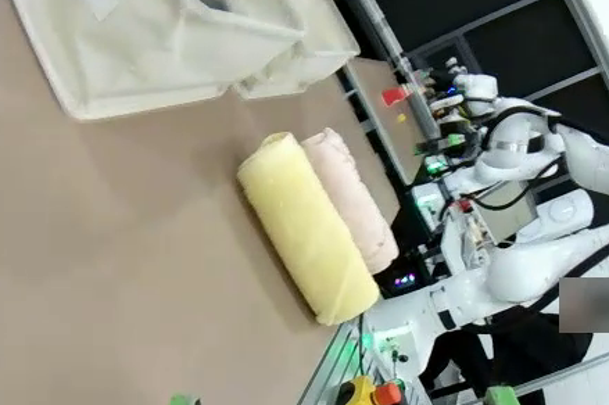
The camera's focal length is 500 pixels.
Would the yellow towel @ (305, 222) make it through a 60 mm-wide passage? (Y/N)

N

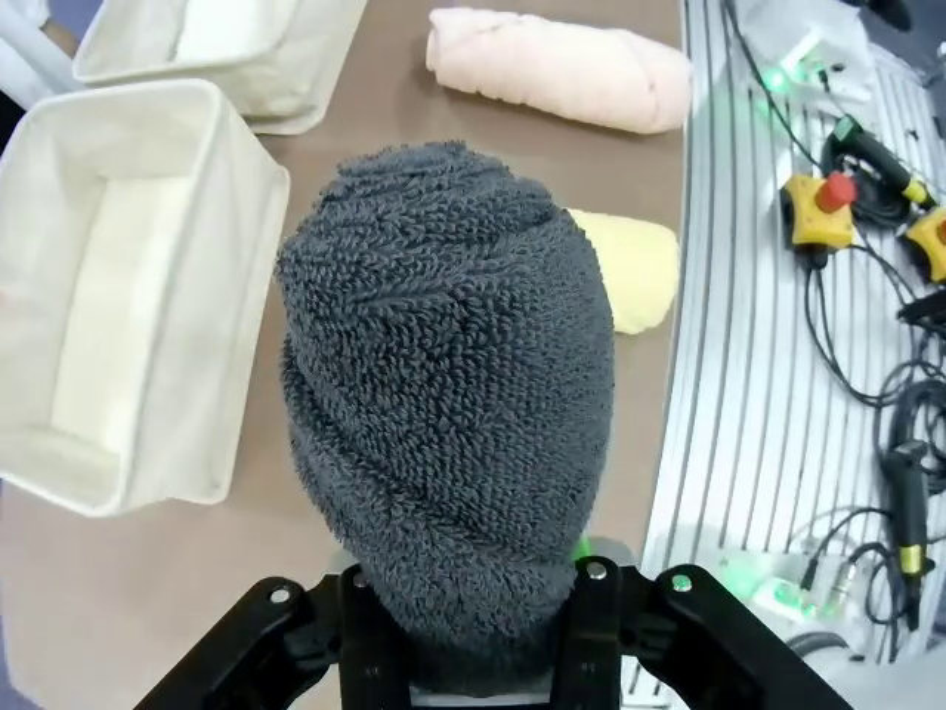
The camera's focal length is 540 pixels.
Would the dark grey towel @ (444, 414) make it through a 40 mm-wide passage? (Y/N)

N

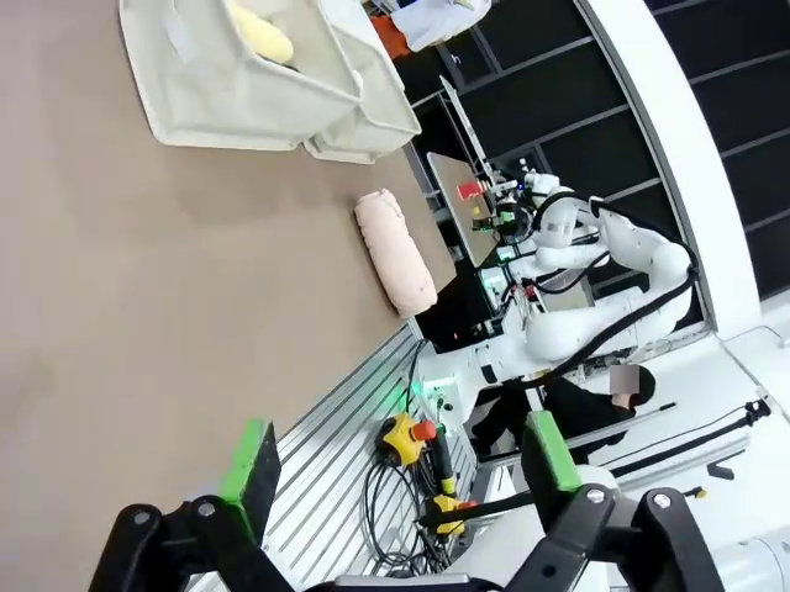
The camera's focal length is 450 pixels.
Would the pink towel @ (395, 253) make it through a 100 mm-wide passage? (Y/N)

Y

